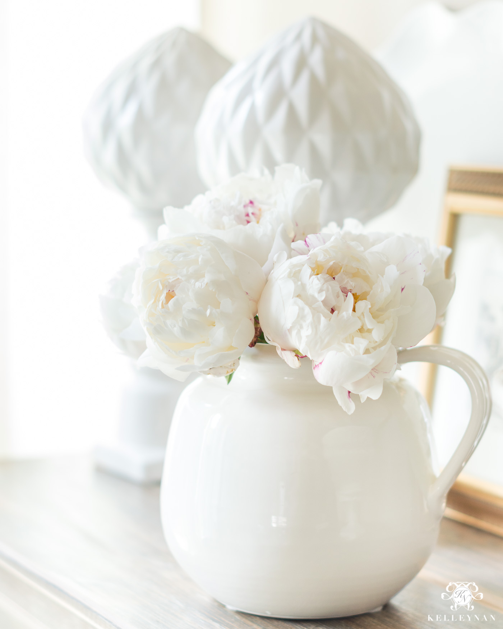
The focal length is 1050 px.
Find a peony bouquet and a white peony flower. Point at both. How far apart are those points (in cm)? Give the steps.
Peony bouquet: at (285, 288), depth ~ 64.9 cm
White peony flower: at (347, 308), depth ~ 63.6 cm
Gap in the image plane ~ 4.0 cm
Depth gap = 64.9 - 63.6 = 1.3 cm
Straight-line distance = sqrt(gap in the image plane**2 + depth gap**2) = sqrt(4.0**2 + 1.3**2) = 4.2 cm
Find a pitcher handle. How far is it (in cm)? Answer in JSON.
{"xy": [477, 408], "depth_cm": 74.5}
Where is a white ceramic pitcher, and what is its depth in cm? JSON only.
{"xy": [307, 486], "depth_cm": 71.4}
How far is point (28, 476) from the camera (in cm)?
111.6
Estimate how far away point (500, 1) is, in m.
0.994
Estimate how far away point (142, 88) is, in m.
1.046
